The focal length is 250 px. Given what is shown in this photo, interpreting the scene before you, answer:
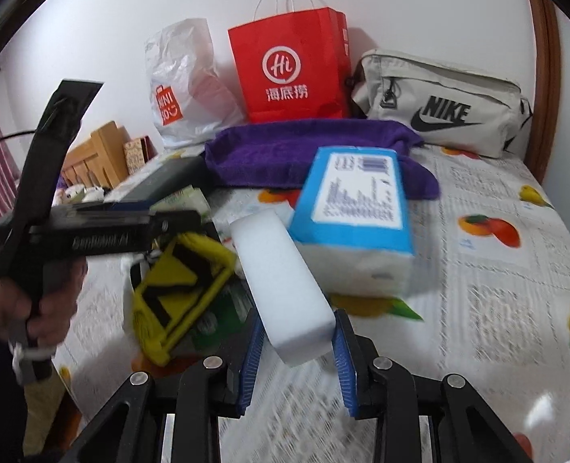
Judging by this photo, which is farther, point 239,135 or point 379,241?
point 239,135

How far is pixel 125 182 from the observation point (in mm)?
515

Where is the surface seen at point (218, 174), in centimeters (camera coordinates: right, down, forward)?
(-9.4, -8.1, 34.0)

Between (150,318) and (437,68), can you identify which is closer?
(150,318)

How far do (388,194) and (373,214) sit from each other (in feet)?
0.101

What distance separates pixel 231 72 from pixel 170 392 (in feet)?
2.389

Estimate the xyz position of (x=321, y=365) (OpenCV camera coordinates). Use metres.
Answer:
(0.024, 0.089, 0.148)

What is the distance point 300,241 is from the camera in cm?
16.5

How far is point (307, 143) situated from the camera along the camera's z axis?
43.9 centimetres

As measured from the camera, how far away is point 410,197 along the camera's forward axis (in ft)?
0.887

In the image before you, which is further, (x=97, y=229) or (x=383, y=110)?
(x=383, y=110)

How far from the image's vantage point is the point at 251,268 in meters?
0.118

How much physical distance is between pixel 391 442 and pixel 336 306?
145mm

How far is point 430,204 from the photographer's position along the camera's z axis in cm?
25.9

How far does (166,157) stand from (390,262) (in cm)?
59.5

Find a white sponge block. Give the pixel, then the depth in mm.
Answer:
(281, 277), 113 mm

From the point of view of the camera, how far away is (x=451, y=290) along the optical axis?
169mm

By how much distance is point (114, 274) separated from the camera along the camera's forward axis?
10.12 inches
